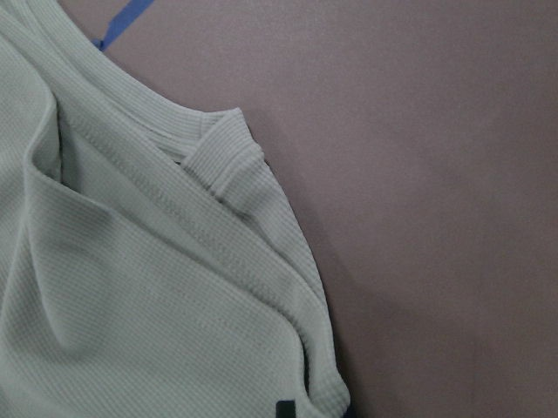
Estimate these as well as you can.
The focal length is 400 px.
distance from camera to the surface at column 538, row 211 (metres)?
Around 0.156 metres.
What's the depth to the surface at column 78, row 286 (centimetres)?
Around 18.1 centimetres.
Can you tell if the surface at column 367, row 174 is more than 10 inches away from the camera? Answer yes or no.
No.
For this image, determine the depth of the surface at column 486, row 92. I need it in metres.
Around 0.165 metres.
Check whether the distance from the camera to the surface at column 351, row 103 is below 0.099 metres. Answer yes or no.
No.
